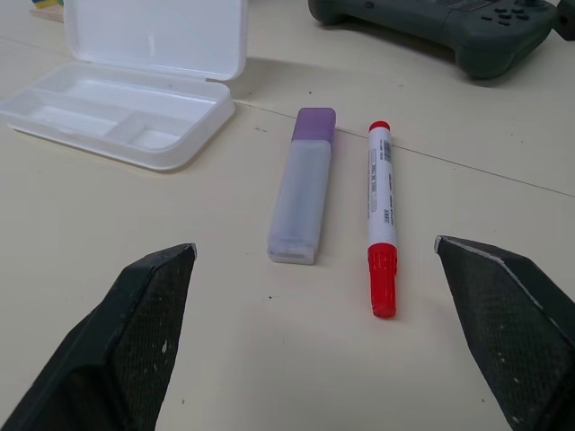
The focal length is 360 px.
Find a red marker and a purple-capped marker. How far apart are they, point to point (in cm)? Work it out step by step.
Red marker: at (382, 251), depth: about 16.5 cm
Purple-capped marker: at (298, 213), depth: about 19.0 cm
Offset across the image: about 4.2 cm
Depth offset = 19.0 - 16.5 = 2.5 cm
Total distance = sqrt(offset across the image^2 + depth offset^2) = sqrt(4.2^2 + 2.5^2) = 4.9 cm
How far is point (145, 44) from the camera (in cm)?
30.3
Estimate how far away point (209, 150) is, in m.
0.250
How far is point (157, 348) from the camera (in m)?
0.072
